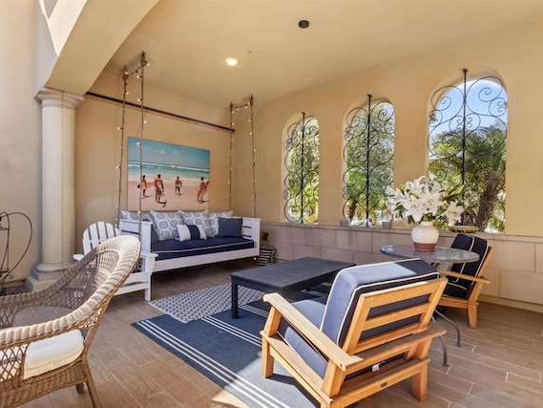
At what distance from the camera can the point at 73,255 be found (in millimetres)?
3634

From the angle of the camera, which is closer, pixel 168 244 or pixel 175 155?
pixel 168 244

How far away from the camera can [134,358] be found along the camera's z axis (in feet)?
7.11

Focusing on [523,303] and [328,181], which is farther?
[328,181]

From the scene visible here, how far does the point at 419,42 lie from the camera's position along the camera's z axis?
362 cm

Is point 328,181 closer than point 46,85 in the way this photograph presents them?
No

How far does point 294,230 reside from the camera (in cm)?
521

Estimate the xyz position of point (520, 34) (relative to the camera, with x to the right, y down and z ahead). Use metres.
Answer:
(2.73, -1.85, 3.18)

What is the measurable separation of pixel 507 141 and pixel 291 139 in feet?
10.6

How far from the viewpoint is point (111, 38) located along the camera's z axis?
2825 millimetres

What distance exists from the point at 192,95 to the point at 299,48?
7.83 ft

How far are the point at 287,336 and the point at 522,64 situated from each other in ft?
12.5

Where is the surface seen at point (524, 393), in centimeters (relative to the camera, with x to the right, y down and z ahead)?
(153, 114, 175)

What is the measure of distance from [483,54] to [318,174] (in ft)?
8.74

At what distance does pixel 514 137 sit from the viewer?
3.21 metres

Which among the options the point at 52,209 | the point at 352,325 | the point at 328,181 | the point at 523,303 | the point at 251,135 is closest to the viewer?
the point at 352,325

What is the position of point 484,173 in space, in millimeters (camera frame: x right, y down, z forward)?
(2574, -368, 3523)

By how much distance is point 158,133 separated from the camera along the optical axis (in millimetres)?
5147

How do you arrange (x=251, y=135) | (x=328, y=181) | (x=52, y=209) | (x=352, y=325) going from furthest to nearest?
(x=251, y=135), (x=328, y=181), (x=52, y=209), (x=352, y=325)

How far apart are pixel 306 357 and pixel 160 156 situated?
446 cm

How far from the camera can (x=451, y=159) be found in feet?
12.3

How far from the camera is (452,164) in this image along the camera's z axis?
3.73 m

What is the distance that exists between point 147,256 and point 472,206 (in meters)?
3.94
